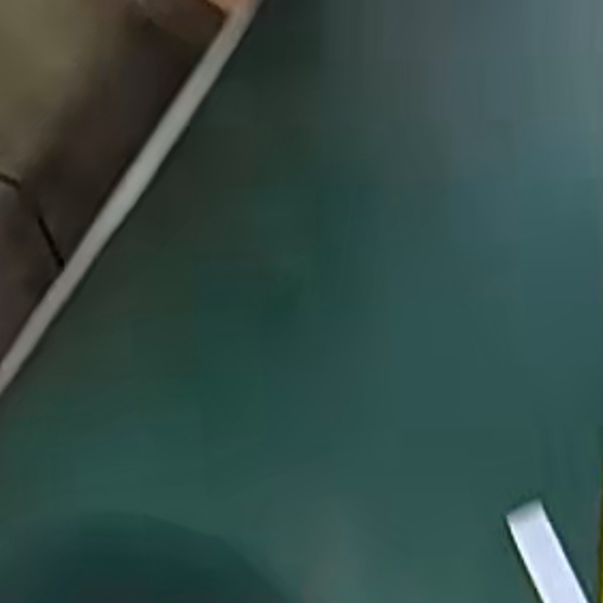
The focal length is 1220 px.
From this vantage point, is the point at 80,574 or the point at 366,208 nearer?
the point at 80,574

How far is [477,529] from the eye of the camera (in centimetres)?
48.5

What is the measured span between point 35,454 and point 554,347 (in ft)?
0.685

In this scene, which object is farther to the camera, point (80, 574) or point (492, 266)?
point (492, 266)

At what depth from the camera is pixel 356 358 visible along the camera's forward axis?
0.492m

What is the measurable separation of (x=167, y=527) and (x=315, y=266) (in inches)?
4.66

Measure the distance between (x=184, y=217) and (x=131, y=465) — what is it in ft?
0.327

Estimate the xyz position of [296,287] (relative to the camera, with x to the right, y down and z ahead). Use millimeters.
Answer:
(-2, -6, 492)

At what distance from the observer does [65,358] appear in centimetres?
47.5

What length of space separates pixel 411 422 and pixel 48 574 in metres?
0.152

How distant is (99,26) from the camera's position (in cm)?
122.1

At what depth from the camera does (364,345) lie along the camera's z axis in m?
0.493

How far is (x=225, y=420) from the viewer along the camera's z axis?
47.9 cm

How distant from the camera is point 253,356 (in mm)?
486

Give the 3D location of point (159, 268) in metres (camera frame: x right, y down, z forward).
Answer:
(-0.057, -0.013, 0.483)

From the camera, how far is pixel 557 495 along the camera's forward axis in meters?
0.485

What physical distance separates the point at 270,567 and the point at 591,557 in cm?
12.4

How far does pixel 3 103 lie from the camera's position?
1242mm

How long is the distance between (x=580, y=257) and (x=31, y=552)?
0.797 ft

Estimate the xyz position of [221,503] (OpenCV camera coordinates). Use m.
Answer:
(-0.031, 0.078, 0.471)
